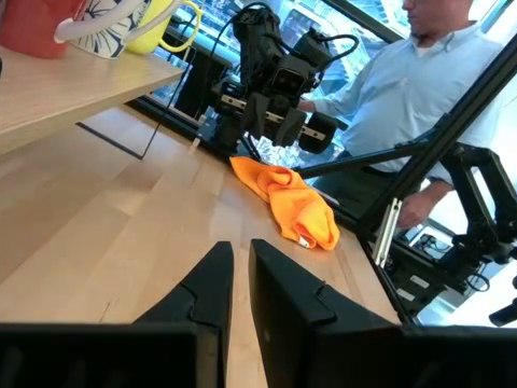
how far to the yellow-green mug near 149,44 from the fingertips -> 37.3 centimeters
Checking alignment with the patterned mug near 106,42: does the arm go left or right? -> Left
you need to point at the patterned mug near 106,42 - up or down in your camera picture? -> Up
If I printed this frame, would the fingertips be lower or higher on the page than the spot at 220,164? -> Lower
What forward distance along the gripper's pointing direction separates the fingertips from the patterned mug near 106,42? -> 24.2 centimeters
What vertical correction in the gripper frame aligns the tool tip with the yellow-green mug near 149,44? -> Up: 8.5 centimeters
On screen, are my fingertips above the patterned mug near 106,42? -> No
